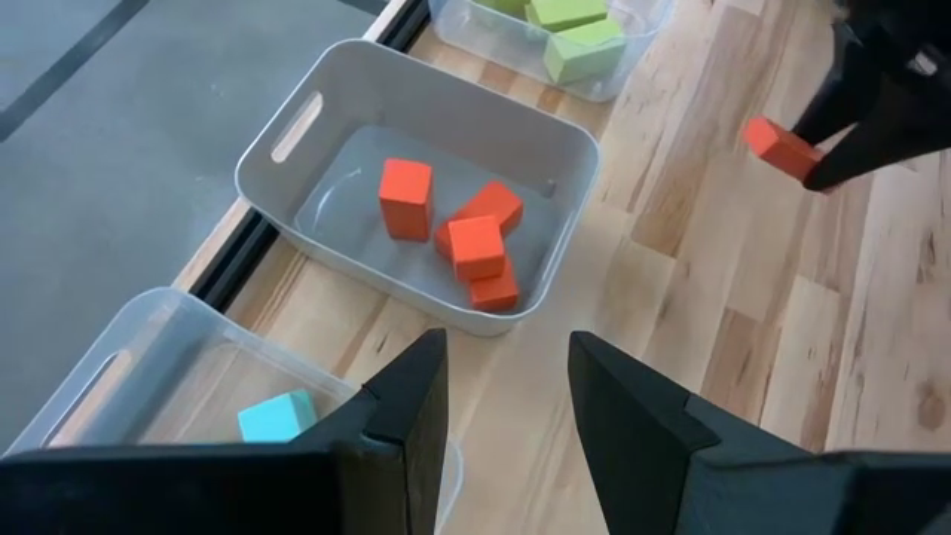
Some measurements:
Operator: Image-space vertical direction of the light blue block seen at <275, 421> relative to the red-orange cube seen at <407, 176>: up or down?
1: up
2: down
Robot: 2
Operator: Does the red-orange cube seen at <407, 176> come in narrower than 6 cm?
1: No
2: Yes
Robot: 2
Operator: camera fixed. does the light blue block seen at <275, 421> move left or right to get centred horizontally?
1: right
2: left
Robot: 1
